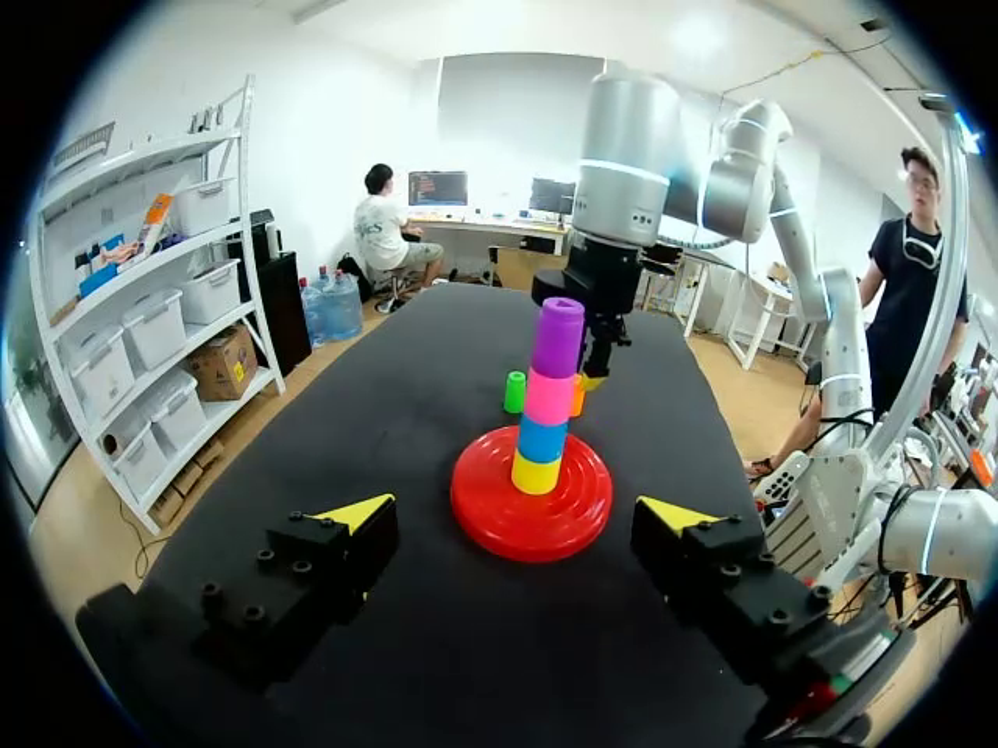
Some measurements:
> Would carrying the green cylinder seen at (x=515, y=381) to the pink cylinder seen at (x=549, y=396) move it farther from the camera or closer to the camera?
Closer.
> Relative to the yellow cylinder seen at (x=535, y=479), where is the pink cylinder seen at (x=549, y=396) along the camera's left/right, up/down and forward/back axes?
Right by 0.3 inches, then up by 3.2 inches, then back by 1.7 inches.
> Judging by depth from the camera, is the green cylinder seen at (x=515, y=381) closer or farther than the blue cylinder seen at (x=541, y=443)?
Farther.
